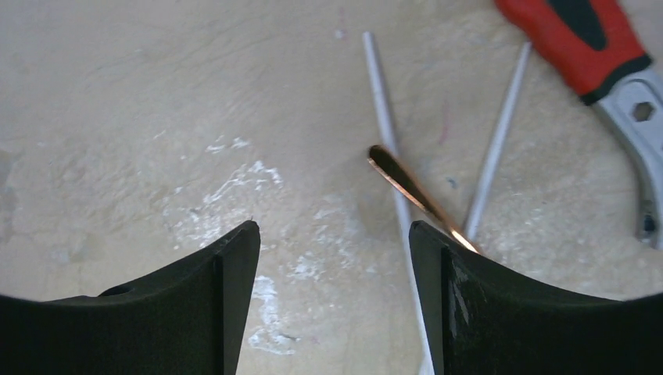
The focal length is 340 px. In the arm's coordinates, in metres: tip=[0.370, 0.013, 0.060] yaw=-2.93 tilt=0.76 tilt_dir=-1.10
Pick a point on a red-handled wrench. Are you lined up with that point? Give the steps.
Red-handled wrench: pixel (578, 30)
Spot straight below the gripper: (355, 204)
Offset right in the picture ~ 0.100 m
Offset up in the picture ~ 0.085 m
Picture right, in the arm's axes = (cos(yaw), sin(yaw)) = (cos(-2.93), sin(-2.93)) = (-0.978, -0.210)
Picture up, in the arm's axes = (-sin(yaw), cos(yaw)) = (0.210, -0.978)
Move = offset right * picture right + offset up * picture up = 0.100 * (-0.978, -0.210) + 0.085 * (0.210, -0.978) = (-0.080, -0.104) m
Target = tip + move = (0.370, 0.013) + (-0.080, -0.104) = (0.290, -0.091) m
Distance to move = sqrt((-0.080)**2 + (-0.104)**2) = 0.131 m
Lined up (within 0.02 m)? 0.131 >= 0.02, so no
